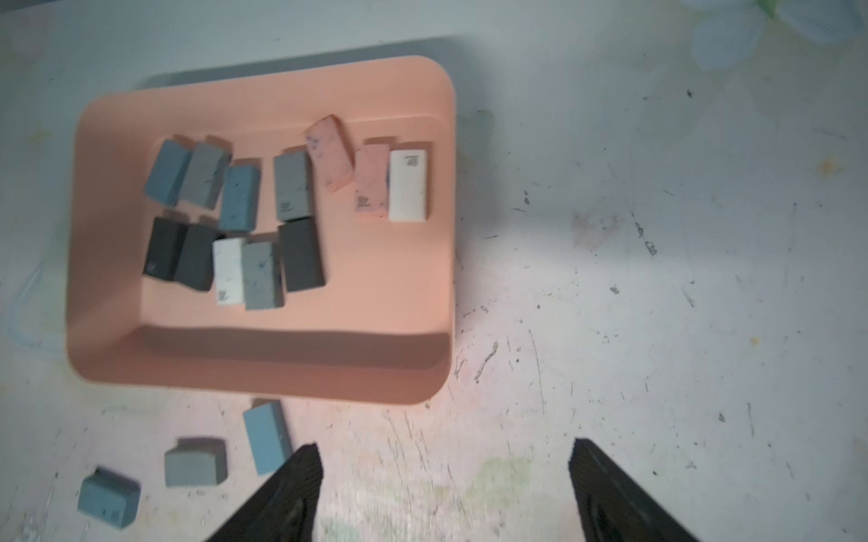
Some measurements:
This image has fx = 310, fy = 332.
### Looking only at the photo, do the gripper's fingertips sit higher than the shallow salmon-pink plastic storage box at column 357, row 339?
No.

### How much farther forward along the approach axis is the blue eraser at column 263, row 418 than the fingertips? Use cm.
Looks like 9.1 centimetres.

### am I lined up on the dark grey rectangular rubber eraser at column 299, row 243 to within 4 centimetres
No.

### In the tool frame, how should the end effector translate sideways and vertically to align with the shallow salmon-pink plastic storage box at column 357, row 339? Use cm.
You'd move 5.8 centimetres left and 4.6 centimetres down.

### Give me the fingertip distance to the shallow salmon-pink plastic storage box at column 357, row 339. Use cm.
It measures 13.6 centimetres.

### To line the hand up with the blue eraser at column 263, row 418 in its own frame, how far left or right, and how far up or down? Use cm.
The gripper should go 12.6 centimetres left and 9.4 centimetres down.

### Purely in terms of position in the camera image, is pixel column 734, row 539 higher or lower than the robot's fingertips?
In the camera image, pixel column 734, row 539 appears lower than the robot's fingertips.

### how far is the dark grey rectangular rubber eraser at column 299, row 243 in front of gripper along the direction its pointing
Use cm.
About 14.0 centimetres, forward only.

